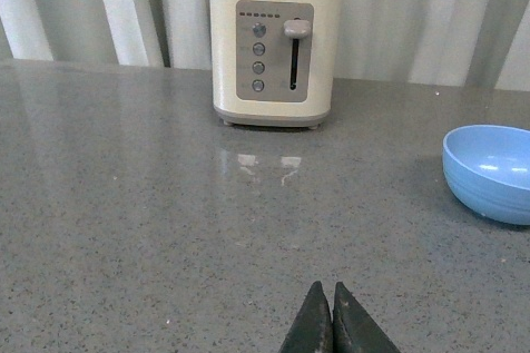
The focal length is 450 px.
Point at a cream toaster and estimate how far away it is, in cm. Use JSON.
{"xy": [274, 8], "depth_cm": 47.7}
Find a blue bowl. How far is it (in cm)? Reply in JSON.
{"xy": [519, 176], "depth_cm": 45.3}
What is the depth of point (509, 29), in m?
0.72
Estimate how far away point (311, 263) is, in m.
0.35
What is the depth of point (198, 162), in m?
0.49
